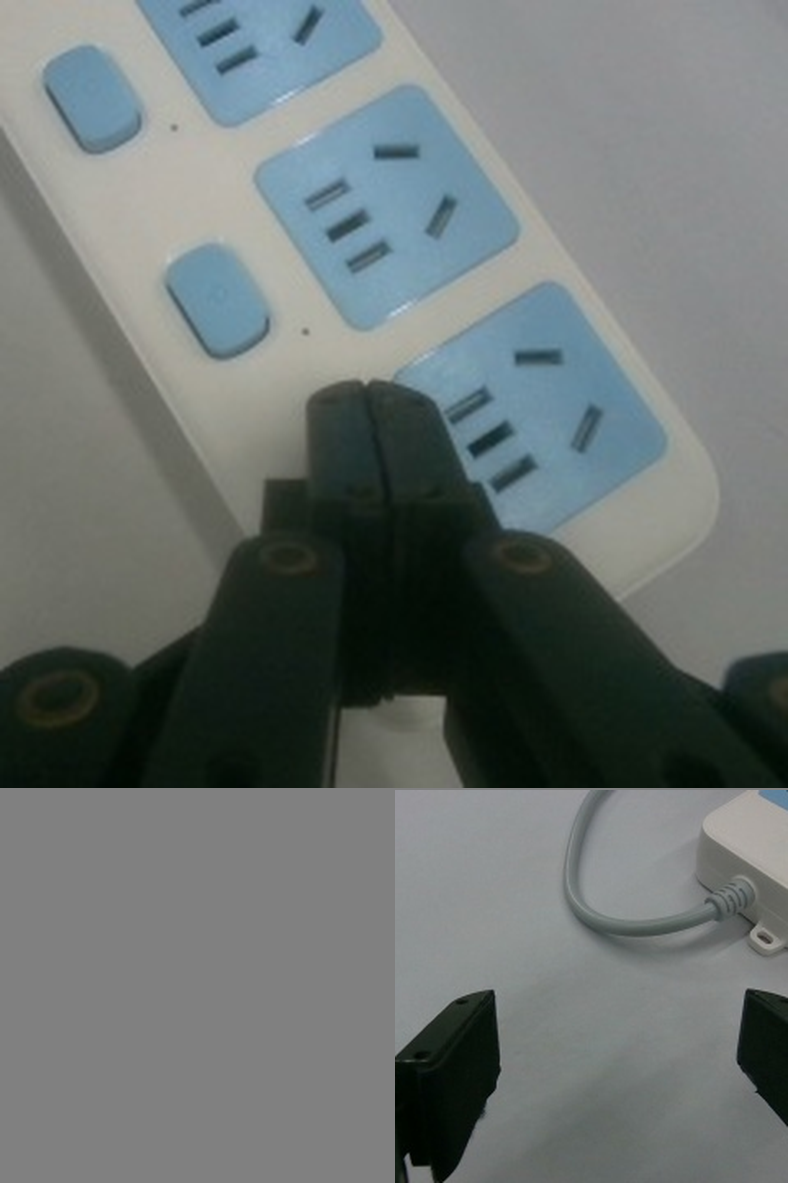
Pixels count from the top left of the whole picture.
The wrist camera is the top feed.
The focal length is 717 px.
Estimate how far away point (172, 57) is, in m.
0.122
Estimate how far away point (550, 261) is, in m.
0.119
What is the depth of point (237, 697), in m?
0.054
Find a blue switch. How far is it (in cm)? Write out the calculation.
Location: (215, 300)
Edges: (189, 250), (249, 349)
Apparent size = sqrt((249 - 189)**2 + (349 - 250)**2) = 116 px
Real size ~ 1.9 cm
Distance = focal length * real size / apparent size = 717 * 1.9 / 116 = 11.7 cm
